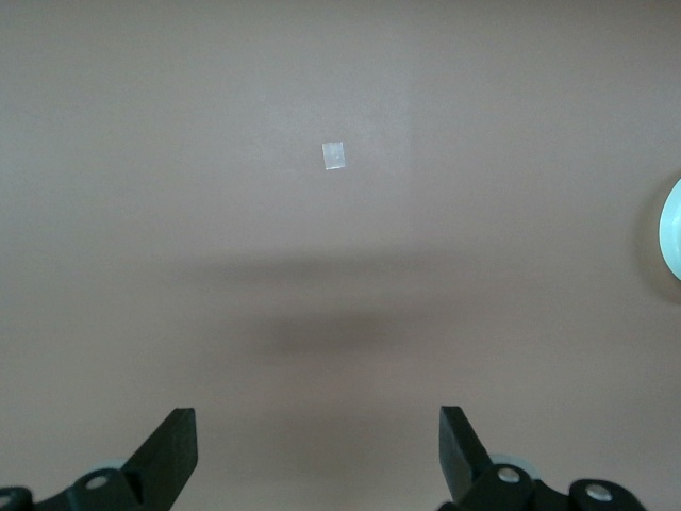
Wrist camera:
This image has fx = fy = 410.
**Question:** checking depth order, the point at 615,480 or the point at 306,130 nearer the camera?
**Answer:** point at 306,130

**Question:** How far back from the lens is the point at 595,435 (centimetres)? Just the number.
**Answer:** 56.2

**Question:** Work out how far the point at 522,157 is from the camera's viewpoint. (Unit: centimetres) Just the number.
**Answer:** 49.5

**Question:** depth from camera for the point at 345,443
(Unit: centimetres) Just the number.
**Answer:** 55.1

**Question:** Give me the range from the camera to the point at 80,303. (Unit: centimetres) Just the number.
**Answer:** 50.8

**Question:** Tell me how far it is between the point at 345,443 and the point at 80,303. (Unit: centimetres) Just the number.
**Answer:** 38.3

